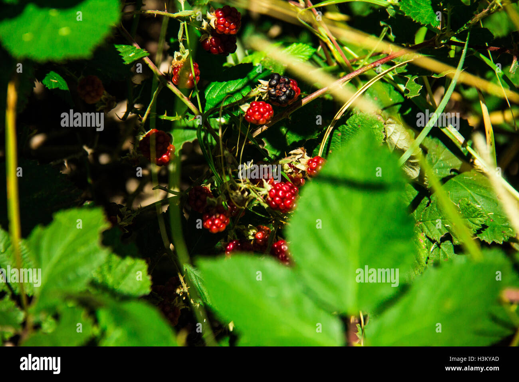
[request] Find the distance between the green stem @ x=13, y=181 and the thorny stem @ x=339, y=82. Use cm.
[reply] 16 cm.
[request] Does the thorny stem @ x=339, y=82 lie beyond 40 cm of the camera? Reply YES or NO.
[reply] NO.
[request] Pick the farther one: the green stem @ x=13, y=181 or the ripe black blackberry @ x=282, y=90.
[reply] The ripe black blackberry.
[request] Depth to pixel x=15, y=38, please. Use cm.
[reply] 17 cm.
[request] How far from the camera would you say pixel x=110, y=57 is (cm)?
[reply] 23 cm.
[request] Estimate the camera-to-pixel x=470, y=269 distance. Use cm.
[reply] 14 cm.
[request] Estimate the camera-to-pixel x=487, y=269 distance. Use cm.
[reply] 13 cm.
